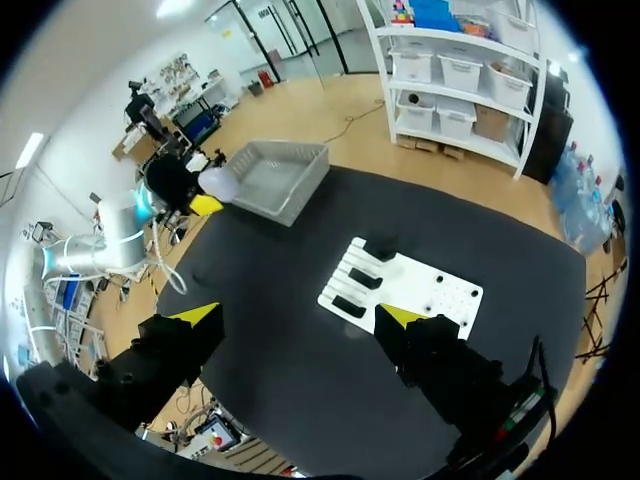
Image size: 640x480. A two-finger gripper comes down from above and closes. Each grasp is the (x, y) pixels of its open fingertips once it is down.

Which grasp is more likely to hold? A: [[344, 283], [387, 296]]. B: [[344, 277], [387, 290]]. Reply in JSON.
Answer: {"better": "B", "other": "slips"}

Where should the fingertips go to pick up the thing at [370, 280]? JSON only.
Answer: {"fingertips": [[361, 291], [371, 272]]}

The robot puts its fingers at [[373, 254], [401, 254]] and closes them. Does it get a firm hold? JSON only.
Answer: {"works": false, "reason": "slips"}

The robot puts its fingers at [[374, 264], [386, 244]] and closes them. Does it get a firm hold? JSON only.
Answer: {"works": true}

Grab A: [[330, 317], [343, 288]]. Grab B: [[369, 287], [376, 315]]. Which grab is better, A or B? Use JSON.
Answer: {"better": "A", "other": "slips"}

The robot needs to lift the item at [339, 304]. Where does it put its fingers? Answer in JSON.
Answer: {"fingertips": [[345, 319], [356, 299]]}

